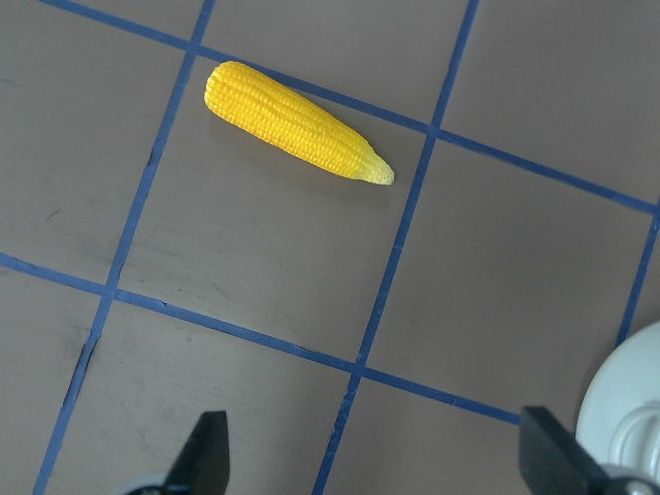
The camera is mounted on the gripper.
The photo places point (557, 206) at a depth of 47.0cm.
The distance from the camera to point (581, 144) is 47.4cm.
The photo places point (35, 293) at a depth of 43.2cm.
Point (416, 244) sits 45.9cm from the camera.
The range from the camera to point (330, 294) is 45.2cm.
The direct distance between point (581, 144) and point (9, 25) works out to 55.5cm.
The range from the camera to point (9, 25) is 43.6cm.
The estimated distance from point (557, 206) to point (35, 293) is 49.9cm.
